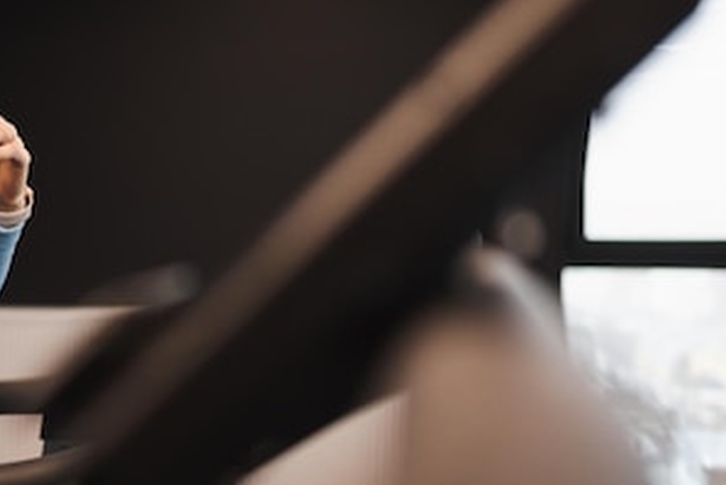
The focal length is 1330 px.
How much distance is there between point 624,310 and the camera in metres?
5.49

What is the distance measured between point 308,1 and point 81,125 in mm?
1039

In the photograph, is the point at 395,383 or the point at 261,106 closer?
the point at 395,383

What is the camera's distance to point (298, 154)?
5415 mm

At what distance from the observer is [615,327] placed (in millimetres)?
459

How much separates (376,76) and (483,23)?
5.03 metres

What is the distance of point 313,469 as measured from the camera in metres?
0.49

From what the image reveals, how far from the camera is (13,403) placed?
45.8 inches

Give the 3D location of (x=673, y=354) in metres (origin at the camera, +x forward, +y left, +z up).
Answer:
(5.61, -1.26, -0.46)

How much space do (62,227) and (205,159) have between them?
2.12 feet

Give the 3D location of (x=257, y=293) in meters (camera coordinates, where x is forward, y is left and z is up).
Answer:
(0.39, 0.03, -0.02)

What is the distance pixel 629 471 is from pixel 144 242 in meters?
5.08

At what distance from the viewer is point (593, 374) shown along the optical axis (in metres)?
0.42

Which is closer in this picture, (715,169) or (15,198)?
(15,198)

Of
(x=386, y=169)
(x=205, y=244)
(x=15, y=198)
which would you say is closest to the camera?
(x=386, y=169)

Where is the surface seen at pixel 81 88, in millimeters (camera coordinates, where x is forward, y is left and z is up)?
(5337, 1136, 623)

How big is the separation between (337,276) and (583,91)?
9cm

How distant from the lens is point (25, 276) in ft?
17.3

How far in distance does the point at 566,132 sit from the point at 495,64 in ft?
0.09

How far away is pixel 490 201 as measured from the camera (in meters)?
0.39

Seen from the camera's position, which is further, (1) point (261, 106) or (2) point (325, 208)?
(1) point (261, 106)

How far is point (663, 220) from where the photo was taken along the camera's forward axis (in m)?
5.60

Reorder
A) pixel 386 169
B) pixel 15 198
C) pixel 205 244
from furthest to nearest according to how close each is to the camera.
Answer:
pixel 205 244 > pixel 15 198 > pixel 386 169
